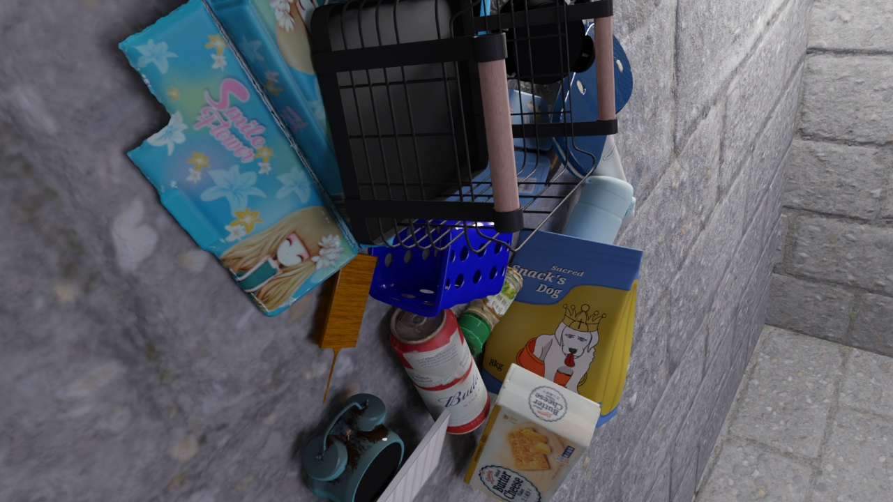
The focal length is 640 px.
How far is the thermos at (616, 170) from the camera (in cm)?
91.2
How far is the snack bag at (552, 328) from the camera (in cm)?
76.8
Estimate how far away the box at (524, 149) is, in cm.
64.2
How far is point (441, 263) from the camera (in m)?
0.551
